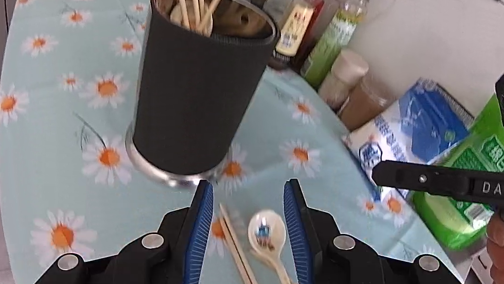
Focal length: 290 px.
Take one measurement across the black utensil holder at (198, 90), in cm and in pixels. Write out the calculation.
Real span ≈ 16.4 cm
Edges: (187, 178), (215, 12)
Span in pixels = √((215 - 187)² + (178 - 12)²) = 168 px
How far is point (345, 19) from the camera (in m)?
0.420
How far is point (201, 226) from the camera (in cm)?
9.5
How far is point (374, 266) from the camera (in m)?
0.065
